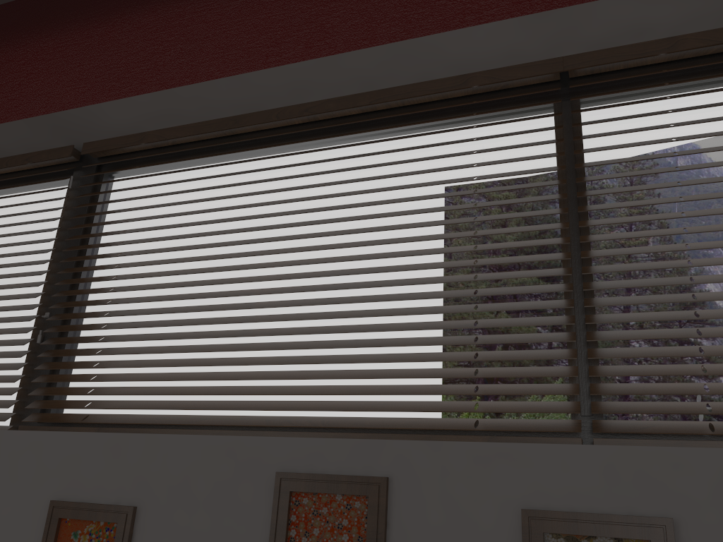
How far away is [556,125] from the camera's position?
1.47 metres

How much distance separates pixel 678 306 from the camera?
1260mm

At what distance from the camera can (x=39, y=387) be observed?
174 centimetres

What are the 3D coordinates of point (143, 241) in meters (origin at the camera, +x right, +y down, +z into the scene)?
(-0.60, -0.08, 1.74)

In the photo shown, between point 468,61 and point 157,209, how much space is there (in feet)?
3.24

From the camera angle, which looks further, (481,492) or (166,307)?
(166,307)

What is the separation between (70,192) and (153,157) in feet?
1.00

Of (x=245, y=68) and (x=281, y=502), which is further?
(x=245, y=68)

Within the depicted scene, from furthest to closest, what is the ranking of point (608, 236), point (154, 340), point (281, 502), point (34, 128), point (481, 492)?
point (34, 128), point (154, 340), point (608, 236), point (281, 502), point (481, 492)

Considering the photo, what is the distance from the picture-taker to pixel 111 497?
118cm

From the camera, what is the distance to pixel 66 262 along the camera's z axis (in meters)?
1.87

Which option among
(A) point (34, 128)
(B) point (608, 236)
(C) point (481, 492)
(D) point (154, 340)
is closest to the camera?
(C) point (481, 492)

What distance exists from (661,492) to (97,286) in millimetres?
1558

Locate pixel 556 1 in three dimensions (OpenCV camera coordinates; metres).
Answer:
(0.41, -0.57, 1.33)

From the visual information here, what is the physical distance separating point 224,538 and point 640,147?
1.18 m

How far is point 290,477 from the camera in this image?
1056 millimetres

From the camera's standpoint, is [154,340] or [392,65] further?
[154,340]

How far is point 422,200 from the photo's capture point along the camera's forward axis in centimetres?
147

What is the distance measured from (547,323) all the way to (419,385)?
0.98 ft

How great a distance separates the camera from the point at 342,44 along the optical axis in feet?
4.92

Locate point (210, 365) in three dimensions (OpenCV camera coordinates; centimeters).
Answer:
(-37, 23, 152)

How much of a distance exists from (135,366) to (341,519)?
2.67 ft

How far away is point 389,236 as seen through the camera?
61.0 inches
